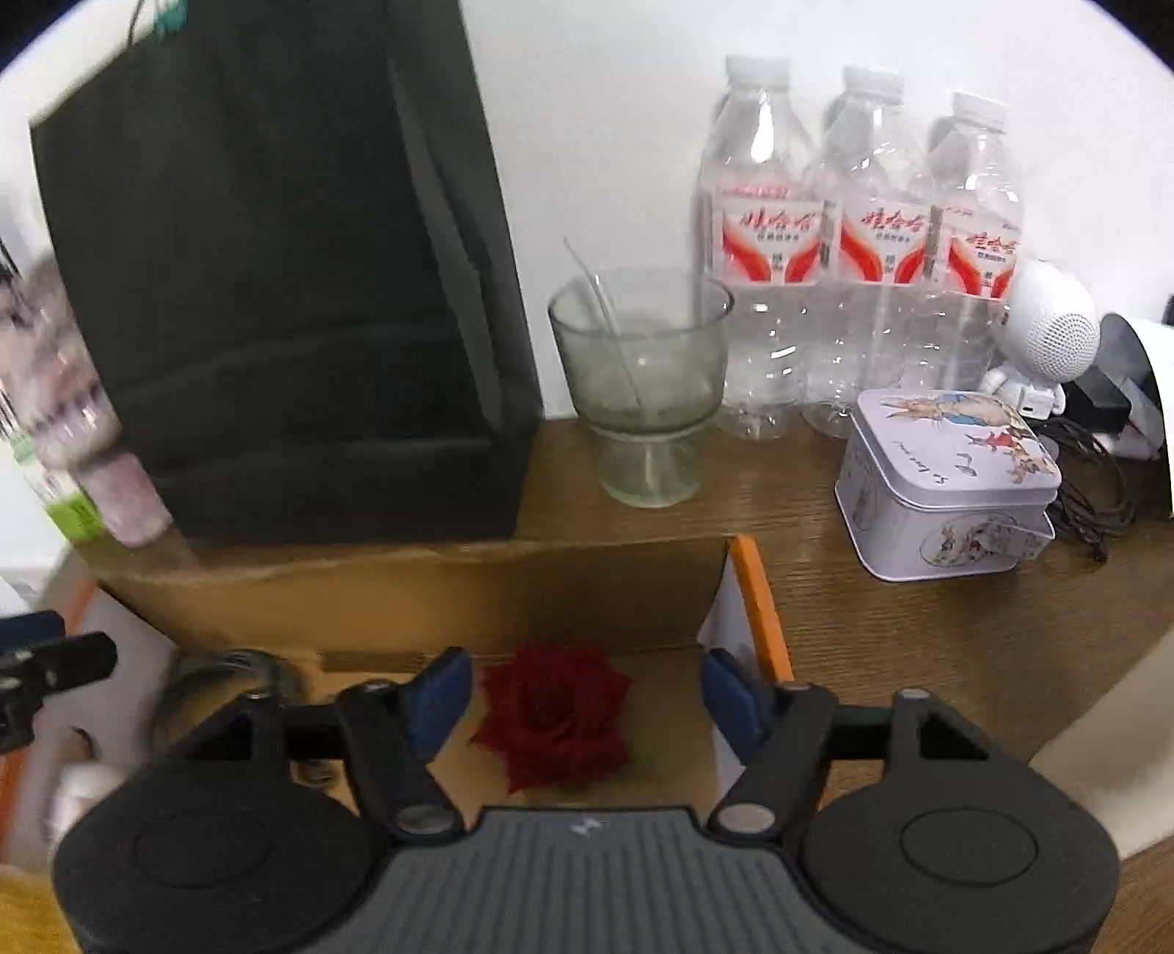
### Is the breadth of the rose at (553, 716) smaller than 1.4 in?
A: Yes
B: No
B

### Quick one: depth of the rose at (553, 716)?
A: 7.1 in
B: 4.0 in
A

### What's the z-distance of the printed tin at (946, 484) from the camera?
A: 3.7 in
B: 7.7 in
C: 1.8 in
B

